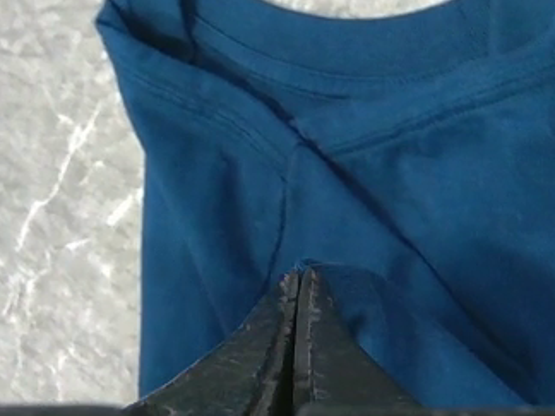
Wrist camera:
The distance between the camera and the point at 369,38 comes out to 20.8 cm.
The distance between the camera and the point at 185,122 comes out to 25.0 cm.
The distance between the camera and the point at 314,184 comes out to 21.8 cm.
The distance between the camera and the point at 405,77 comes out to 20.1 cm.
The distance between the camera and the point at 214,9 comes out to 25.2 cm.
